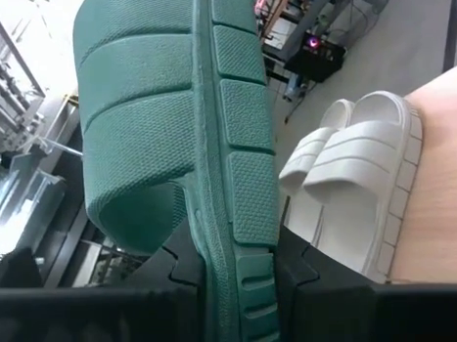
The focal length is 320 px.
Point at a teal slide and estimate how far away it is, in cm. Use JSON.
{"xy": [176, 108], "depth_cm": 8.6}
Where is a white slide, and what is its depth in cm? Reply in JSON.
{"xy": [347, 172], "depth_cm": 29.0}
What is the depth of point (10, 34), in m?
2.768
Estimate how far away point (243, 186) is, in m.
0.078
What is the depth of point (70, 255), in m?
4.452
